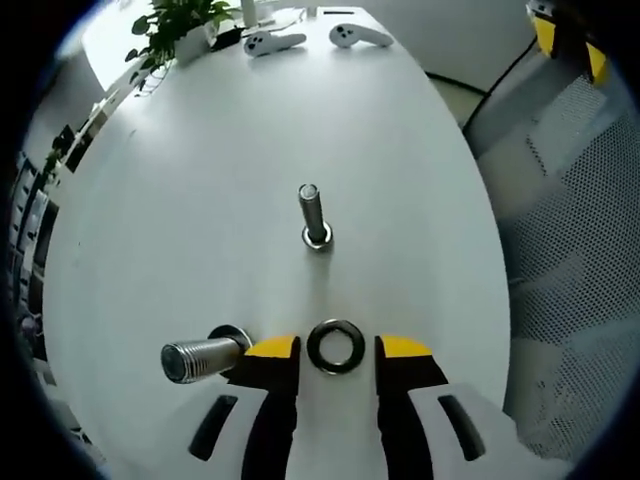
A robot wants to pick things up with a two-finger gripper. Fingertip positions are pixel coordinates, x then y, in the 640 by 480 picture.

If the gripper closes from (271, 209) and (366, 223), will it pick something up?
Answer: Yes

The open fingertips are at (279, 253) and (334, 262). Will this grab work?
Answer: No

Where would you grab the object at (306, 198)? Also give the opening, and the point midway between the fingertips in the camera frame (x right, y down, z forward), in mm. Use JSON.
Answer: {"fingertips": [[288, 228], [342, 214]], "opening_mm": 32, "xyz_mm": [-10, -12, 119]}

